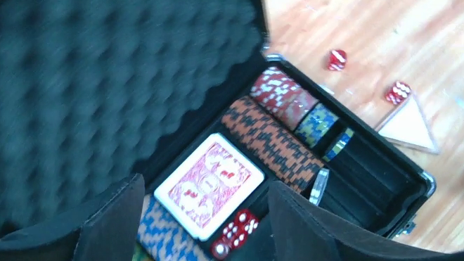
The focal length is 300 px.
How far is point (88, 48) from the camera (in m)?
0.195
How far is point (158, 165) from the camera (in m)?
0.313
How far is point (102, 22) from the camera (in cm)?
19.1
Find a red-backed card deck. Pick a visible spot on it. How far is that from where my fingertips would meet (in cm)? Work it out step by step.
Where the fingertips would meet: pixel (205, 185), depth ~ 14.9 cm
Red-backed card deck: pixel (217, 177), depth ~ 31.1 cm
Ahead = object depth - fingertip depth = 31.1 - 14.9 = 16.2 cm
Right of the fingertips ~ 1.1 cm
Down from the fingertips ~ 1.3 cm
Distance = sqrt(ahead**2 + right**2 + down**2) = sqrt(16.2**2 + 1.1**2 + 1.3**2) = 16.3 cm
